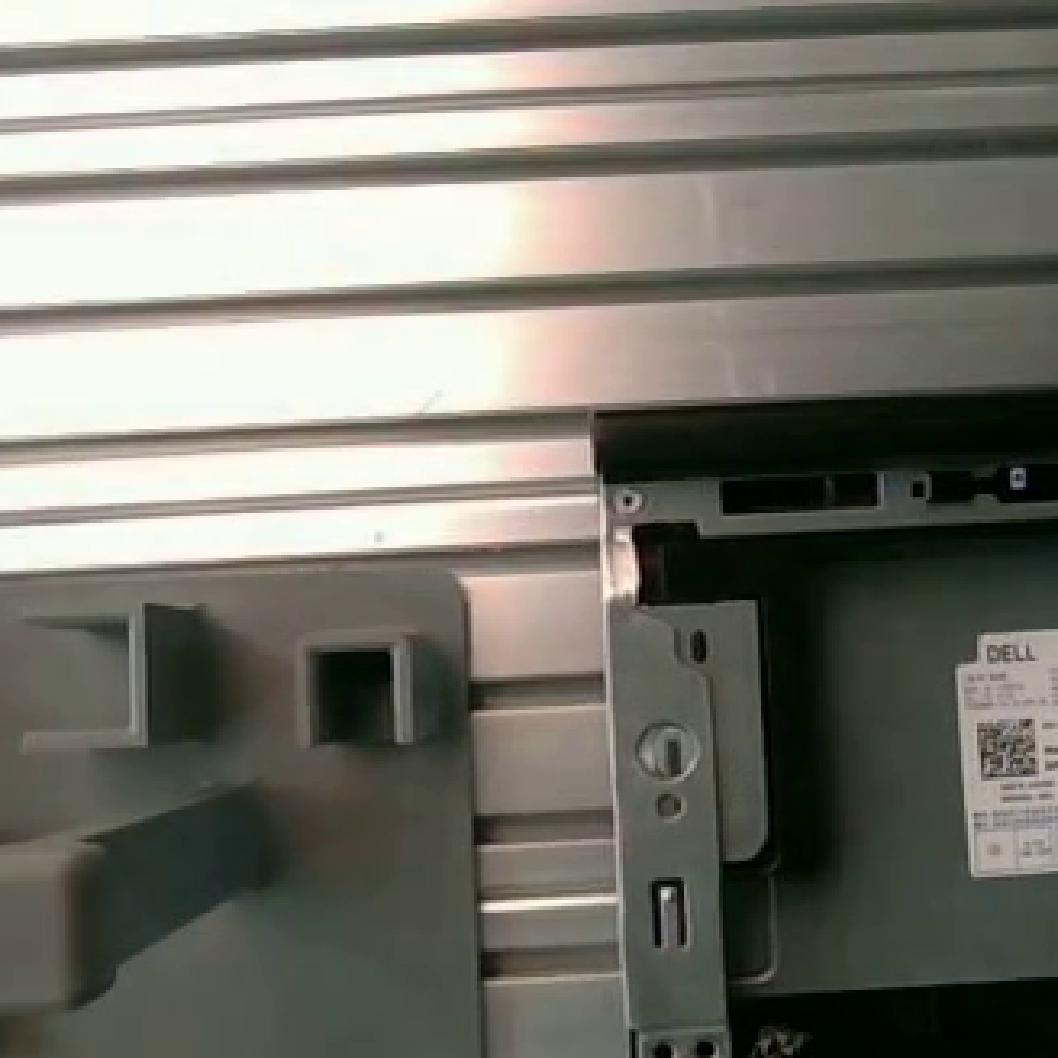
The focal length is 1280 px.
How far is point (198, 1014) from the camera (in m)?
0.369
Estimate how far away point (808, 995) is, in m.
0.224
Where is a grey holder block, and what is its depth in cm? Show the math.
Location: (37, 917)
Edge pixels: (80, 832), (116, 979)
Apparent size = √((116 - 80)² + (979 - 832)²) = 151 px
Physical size ≈ 3.0 cm
Distance = focal length · physical size / apparent size = 1280 · 3.0 / 151 = 25.4 cm
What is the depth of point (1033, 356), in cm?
38.5
